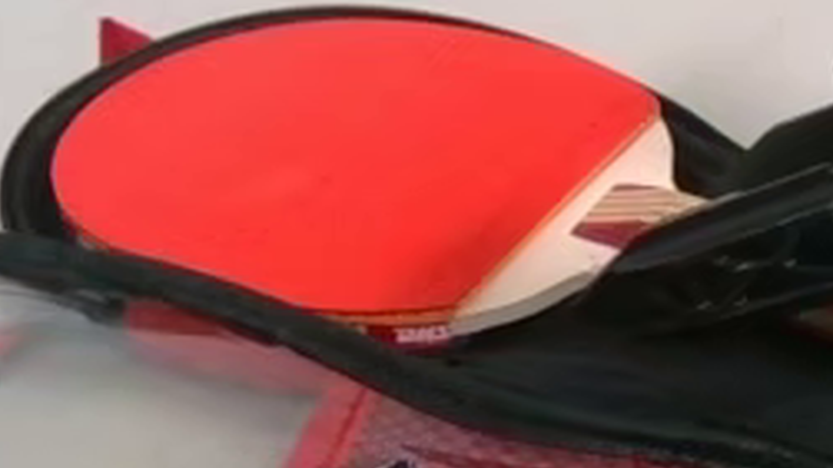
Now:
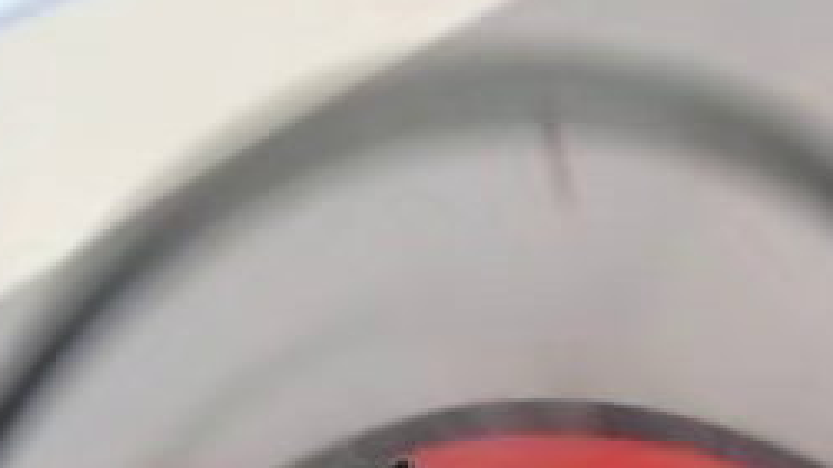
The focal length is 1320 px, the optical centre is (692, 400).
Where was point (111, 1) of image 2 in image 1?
out of view
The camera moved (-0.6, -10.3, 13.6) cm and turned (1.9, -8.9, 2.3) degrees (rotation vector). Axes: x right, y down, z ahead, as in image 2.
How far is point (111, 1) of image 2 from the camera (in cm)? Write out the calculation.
Match in image 1: out of view, so can't triangulate
Estimated depth ≈ 56.2 cm
